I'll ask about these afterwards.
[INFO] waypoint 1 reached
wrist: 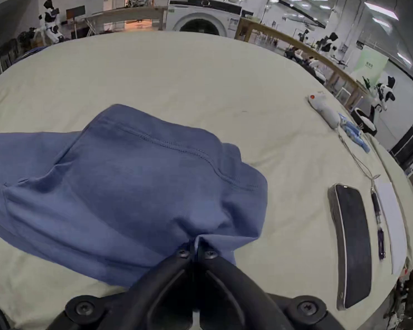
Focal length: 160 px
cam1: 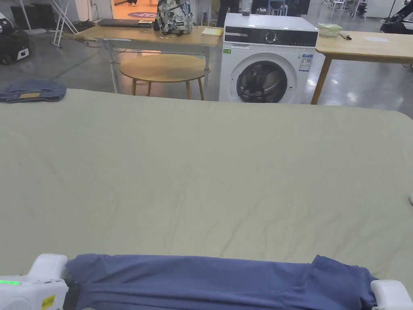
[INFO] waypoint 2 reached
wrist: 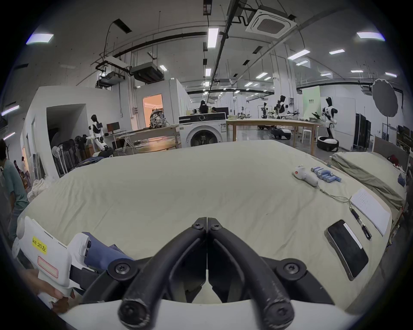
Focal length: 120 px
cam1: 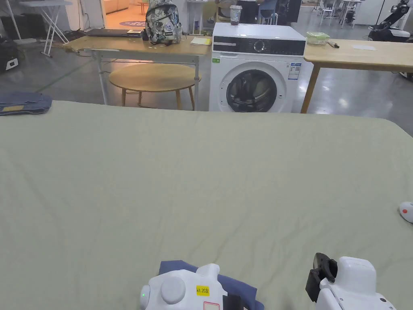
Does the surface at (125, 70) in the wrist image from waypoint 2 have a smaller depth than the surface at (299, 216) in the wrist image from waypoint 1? No
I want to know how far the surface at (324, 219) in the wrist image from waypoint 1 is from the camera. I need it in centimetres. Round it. 14 cm
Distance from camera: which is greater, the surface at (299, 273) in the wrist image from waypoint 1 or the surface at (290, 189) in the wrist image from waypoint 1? The surface at (290, 189) in the wrist image from waypoint 1
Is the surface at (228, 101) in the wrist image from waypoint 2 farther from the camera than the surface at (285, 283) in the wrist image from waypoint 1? Yes
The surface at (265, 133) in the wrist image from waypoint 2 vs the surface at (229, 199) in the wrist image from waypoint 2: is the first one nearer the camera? No
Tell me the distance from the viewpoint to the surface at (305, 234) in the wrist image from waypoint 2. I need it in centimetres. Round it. 19 cm
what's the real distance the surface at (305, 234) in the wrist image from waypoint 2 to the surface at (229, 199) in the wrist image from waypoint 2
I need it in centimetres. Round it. 23 cm
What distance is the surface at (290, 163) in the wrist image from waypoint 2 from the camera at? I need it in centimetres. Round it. 54 cm
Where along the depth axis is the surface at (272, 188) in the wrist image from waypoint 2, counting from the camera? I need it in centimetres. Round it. 37 cm
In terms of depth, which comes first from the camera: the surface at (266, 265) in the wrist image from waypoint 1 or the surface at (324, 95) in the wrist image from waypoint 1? The surface at (266, 265) in the wrist image from waypoint 1
